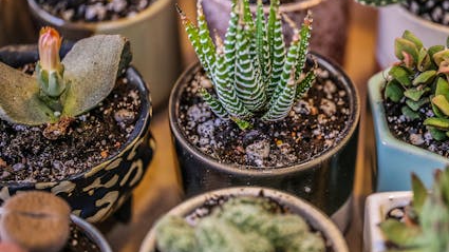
camera-to-dark brown pot located at [294, 178] distance: 43.1 cm
point [161, 17]/the striped succulent leaf located at [251, 60] closer to camera: the striped succulent leaf located at [251, 60]
farther of point [437, 200] and the pot rim located at [268, 170]: the pot rim located at [268, 170]
